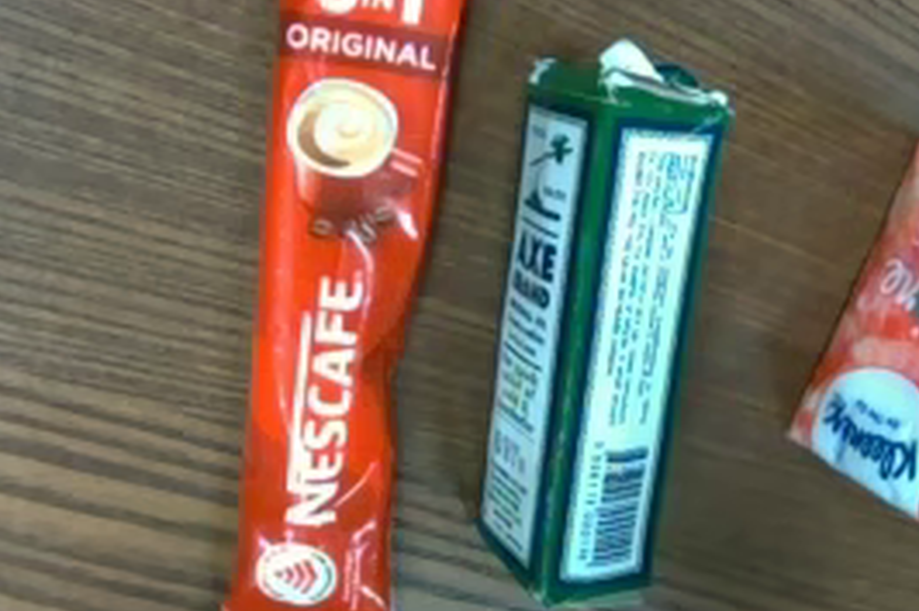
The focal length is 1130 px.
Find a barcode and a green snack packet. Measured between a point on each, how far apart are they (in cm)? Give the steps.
Barcode: at (620, 502), depth ≈ 20.9 cm
Green snack packet: at (627, 125), depth ≈ 18.3 cm
Gap across the image ≈ 6.4 cm
Depth gap = 20.9 − 18.3 = 2.6 cm
Total distance = √(gap across the image² + depth gap²) = √(6.4² + 2.6²) = 6.9 cm
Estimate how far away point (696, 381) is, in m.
0.247
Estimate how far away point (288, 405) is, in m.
0.203
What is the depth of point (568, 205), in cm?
19.2
